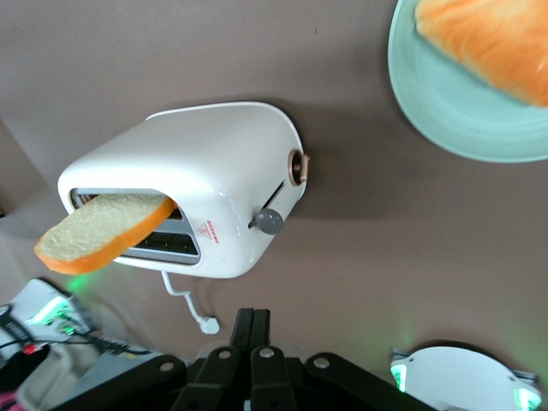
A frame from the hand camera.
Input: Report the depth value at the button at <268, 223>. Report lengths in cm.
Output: 27.0 cm
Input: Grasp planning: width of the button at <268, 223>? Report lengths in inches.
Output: 0.9 in
